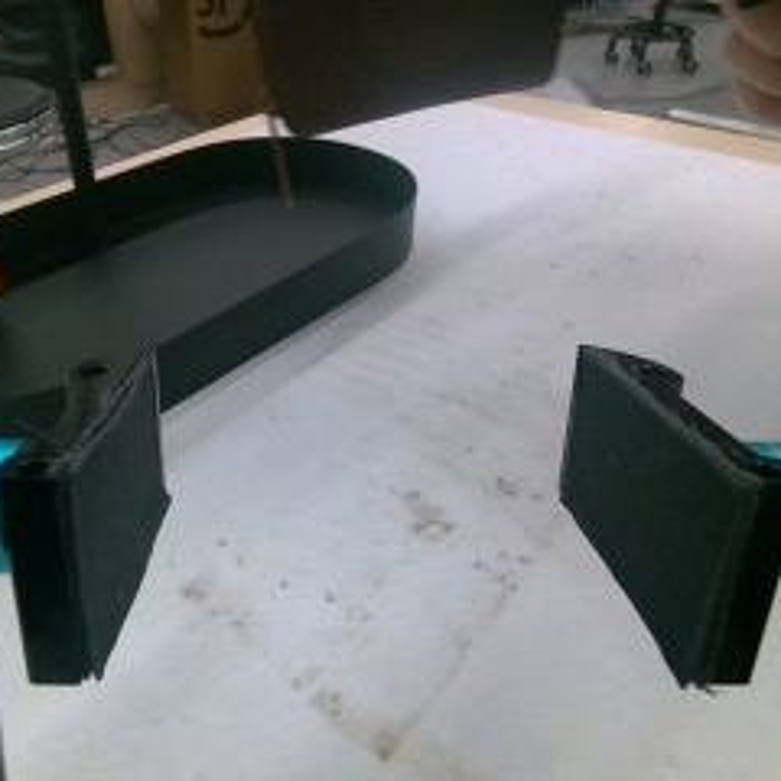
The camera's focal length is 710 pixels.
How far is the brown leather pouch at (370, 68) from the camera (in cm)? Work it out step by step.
True size ≈ 9.4 cm
Endpoints: (265, 68), (551, 68)
Size in pixels = 551 - 265 = 286 px
Depth = focal length × true size / size in pixels = 710 × 9.4 / 286 = 23.3 cm
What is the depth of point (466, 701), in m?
0.18
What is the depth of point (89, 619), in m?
0.08
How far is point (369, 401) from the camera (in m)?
0.28
